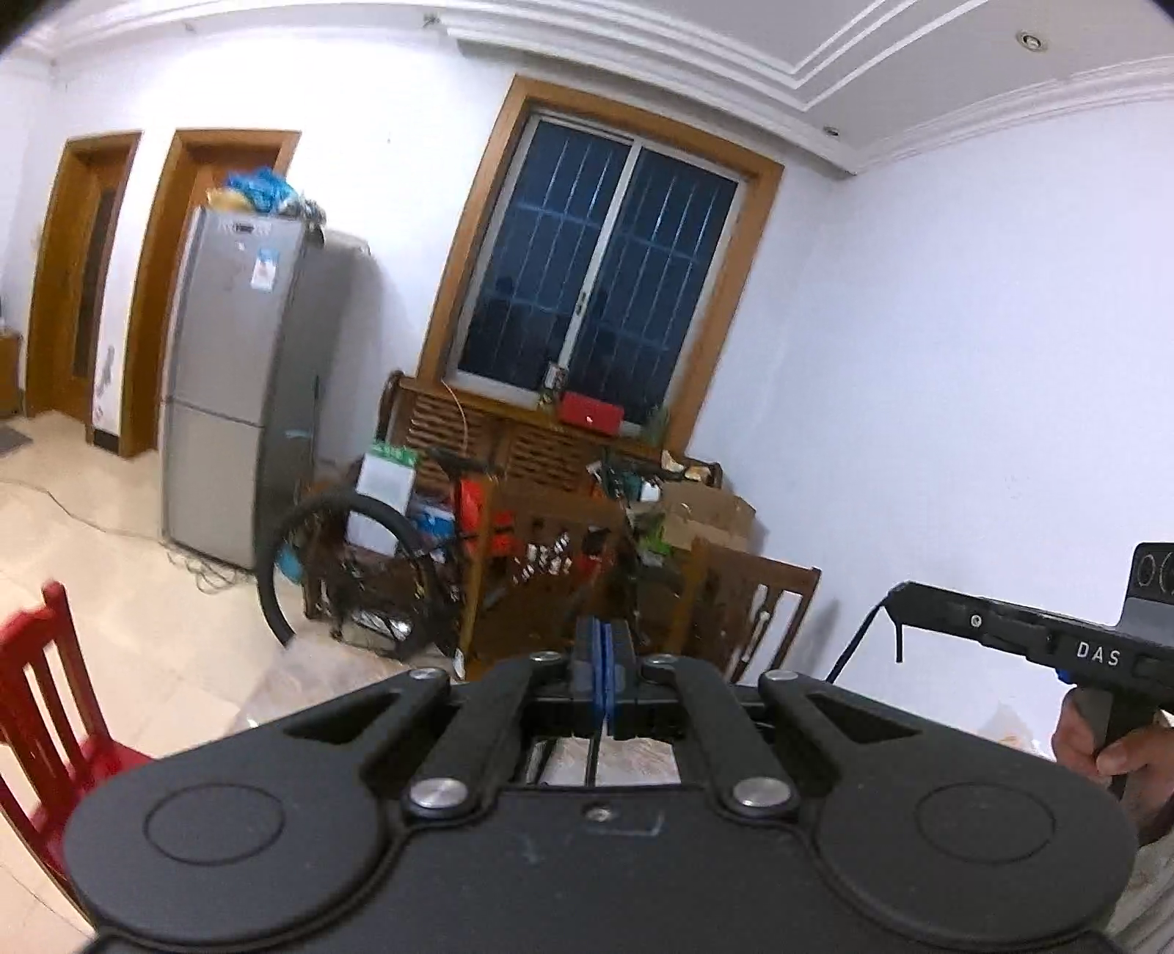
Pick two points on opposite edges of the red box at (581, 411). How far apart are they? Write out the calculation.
Physical span ≈ 28.4 cm
Edges: (559, 405), (622, 422)
Span in pixels = √((622 − 559)² + (422 − 405)²) = 65 px
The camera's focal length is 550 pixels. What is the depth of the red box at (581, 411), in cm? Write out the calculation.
Distance from the camera = focal length × physical span ÷ span in pixels = 550 × 28.4 ÷ 65 = 240.3 cm
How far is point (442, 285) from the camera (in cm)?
218.0
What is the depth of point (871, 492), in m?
1.515
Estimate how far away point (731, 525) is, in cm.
208.0
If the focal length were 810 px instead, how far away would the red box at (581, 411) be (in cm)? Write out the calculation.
Distance from the camera = focal length × physical span ÷ span in pixels = 810 × 28.4 ÷ 65 = 353.9 cm
